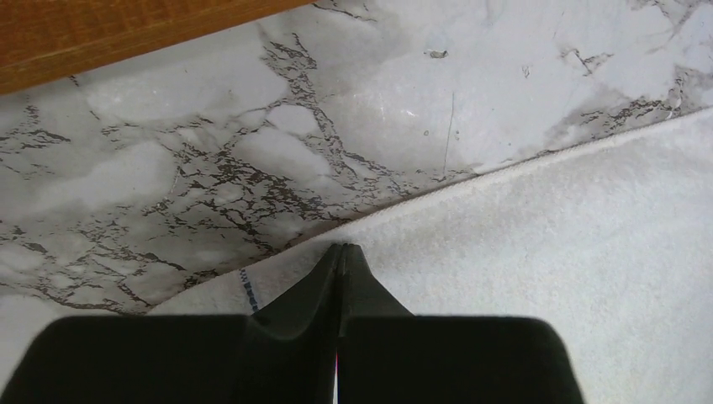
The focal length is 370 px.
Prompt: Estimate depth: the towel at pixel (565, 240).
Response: Somewhere near 0.195 metres.

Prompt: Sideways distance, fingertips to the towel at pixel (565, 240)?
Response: 0.118 metres to the right, more or less.

